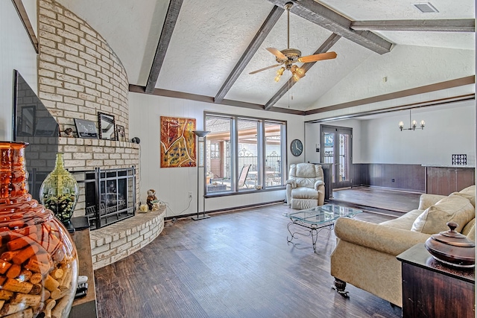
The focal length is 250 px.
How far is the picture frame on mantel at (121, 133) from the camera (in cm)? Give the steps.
Edges: (120, 125), (121, 141)
Actual span ~ 26.2 cm
Span in the image = sqrt((121 - 120)**2 + (141 - 125)**2) = 16 px
Depth = focal length * actual span / span in the image = 250 * 26.2 / 16 = 409.4 cm
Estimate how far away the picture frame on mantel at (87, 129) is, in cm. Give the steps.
Edges: (75, 128), (97, 128)
Actual span ~ 27.9 cm
Span in the image = 97 - 75 = 22 px
Depth = focal length * actual span / span in the image = 250 * 27.9 / 22 = 317.0 cm
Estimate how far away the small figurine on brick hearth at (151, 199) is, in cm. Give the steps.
Edges: (152, 189), (151, 210)
Actual span ~ 39.8 cm
Span in the image = sqrt((152 - 151)**2 + (210 - 189)**2) = 21 px
Depth = focal length * actual span / span in the image = 250 * 39.8 / 21 = 473.8 cm
